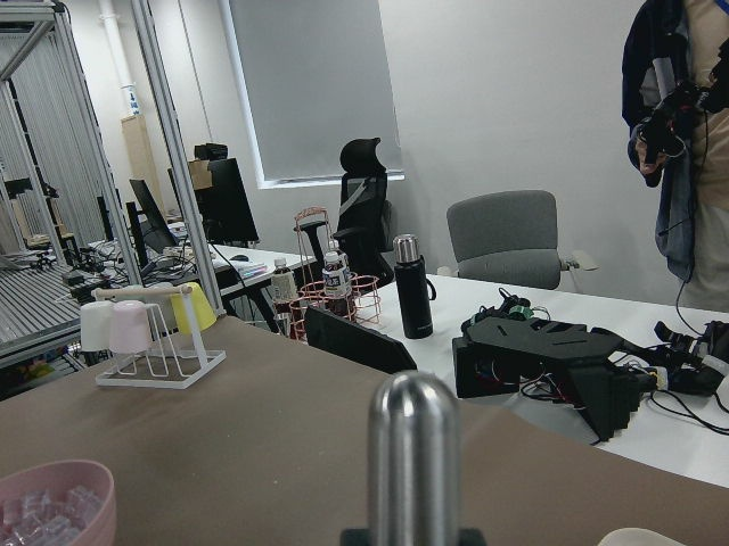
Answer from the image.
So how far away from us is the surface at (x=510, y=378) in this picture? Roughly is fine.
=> Looks like 0.9 m.
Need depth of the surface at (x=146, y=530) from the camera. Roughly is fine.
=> About 0.6 m.
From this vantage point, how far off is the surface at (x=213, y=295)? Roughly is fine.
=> About 1.3 m from the camera.
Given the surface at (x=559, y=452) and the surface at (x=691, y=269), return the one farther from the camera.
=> Probably the surface at (x=691, y=269).
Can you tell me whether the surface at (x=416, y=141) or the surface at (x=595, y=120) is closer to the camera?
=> Closer: the surface at (x=595, y=120)
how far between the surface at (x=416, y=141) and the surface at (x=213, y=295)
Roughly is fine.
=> It comes to 2.0 m.
